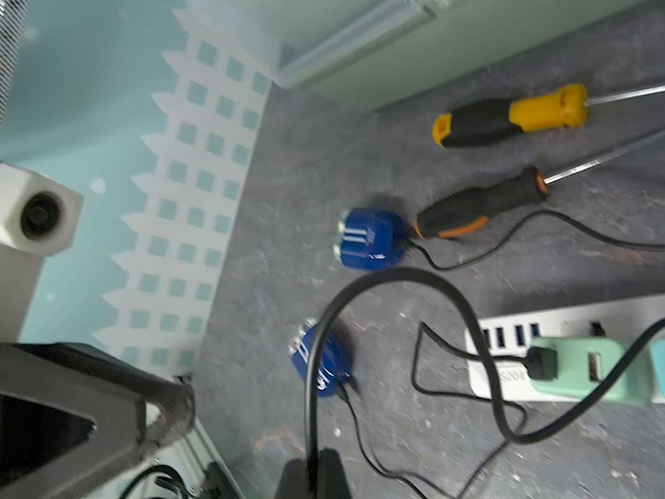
I need to know which is nearer the camera, the spot at pixel x=453, y=18 or the spot at pixel x=97, y=185.
A) the spot at pixel x=453, y=18
B) the spot at pixel x=97, y=185
-> A
I need to know which is nearer the camera, the yellow-handled screwdriver @ x=570, y=104 or the spot at pixel x=253, y=276.
A) the yellow-handled screwdriver @ x=570, y=104
B) the spot at pixel x=253, y=276
-> A
I need to know which is nearer the camera, the spot at pixel x=447, y=160 or the spot at pixel x=76, y=91.
A) the spot at pixel x=76, y=91
B) the spot at pixel x=447, y=160
-> B
I need to know which is nearer the camera, the spot at pixel x=131, y=247 or the spot at pixel x=334, y=208.
A) the spot at pixel x=131, y=247
B) the spot at pixel x=334, y=208
-> B
